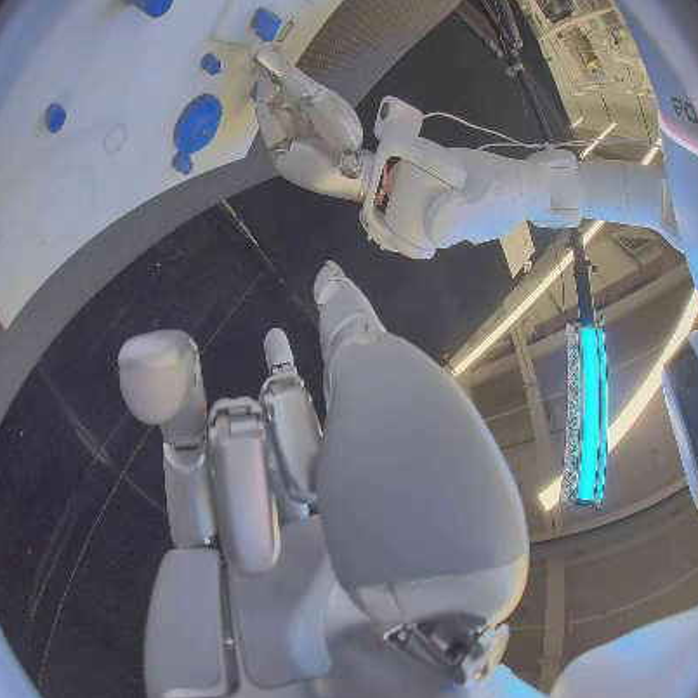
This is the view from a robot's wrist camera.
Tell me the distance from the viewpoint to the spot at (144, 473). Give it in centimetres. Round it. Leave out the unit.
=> 52
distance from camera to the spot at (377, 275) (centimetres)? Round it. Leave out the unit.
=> 108
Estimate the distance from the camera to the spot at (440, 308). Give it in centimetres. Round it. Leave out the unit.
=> 118
